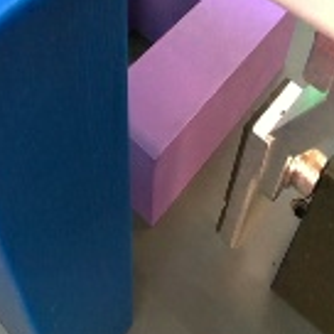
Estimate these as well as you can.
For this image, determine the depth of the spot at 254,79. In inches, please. 6.8in.
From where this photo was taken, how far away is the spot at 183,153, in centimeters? 14.2cm.
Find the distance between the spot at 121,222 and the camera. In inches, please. 3.5in.
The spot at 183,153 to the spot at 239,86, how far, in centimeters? 3.8cm.
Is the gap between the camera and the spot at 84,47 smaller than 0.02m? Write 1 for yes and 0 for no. 0
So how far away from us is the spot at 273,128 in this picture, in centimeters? 11.5cm.
